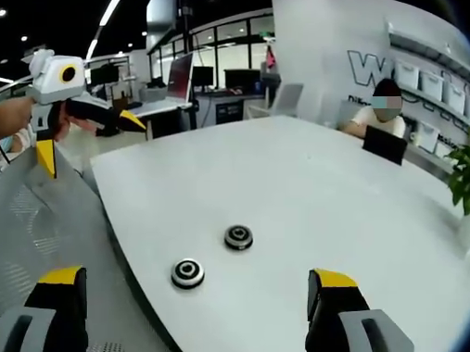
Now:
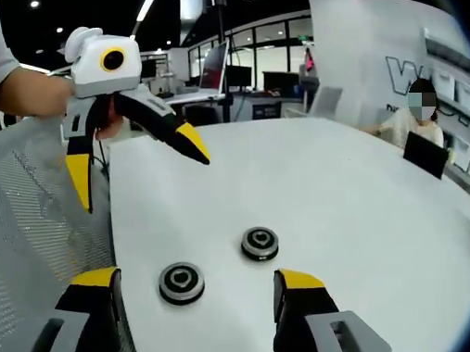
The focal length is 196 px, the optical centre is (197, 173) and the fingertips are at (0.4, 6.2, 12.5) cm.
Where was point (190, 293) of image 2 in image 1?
[194, 279]
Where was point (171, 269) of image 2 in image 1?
[179, 262]
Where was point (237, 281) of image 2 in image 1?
[227, 267]
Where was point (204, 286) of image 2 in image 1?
[204, 273]
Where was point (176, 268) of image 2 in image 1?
[183, 262]
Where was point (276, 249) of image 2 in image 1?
[251, 240]
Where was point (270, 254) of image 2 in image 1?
[247, 244]
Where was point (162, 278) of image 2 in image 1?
[173, 269]
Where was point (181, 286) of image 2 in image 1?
[188, 275]
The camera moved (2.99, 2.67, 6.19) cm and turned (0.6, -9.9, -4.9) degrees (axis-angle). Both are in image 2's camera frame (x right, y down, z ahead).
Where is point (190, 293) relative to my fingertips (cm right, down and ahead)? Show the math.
Match in image 1: (194, 279)
Lens distortion: noticeable, but triangulation still works here
Corrected for the turn = (194, 279) rotated by (-0.6, 9.9, 4.9) degrees = (219, 283)
Shift in x = 219 − 190 = 29 px
Pixels from centre = 219 − 197 = 22 px
Depth = (focal length × move right − pixels from centre × move ahead) / shift = (196 × 2.99 − 22 × 6.19) / 29 = (586.04 − 136.18) / 29 = 449.86 / 29 = 15.5 cm
Right of the camera ≈ -0.7 cm
Down from the camera ≈ 10.8 cm
Offset = (right, down, depth) − fingertips = (-0.7, 10.8, 15.5) − (0.4, 6.2, 12.5) = (-1.1, 4.6, 3.0) cm
Would the fingertips close on that exact spot? no
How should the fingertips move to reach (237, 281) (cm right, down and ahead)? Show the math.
Match in image 1: (227, 267)
Lens distortion: too large to triangulate
Depth ≈ 17.5 cm
Right of the camera ≈ 4.1 cm
Down from the camera ≈ 10.9 cm
Offset = (right, down, depth) − fingertips = (4.1, 10.9, 17.5) − (0.4, 6.2, 12.5) = (3.7, 4.7, 5.0) cm
Would the fingertips close on that exact spot? no
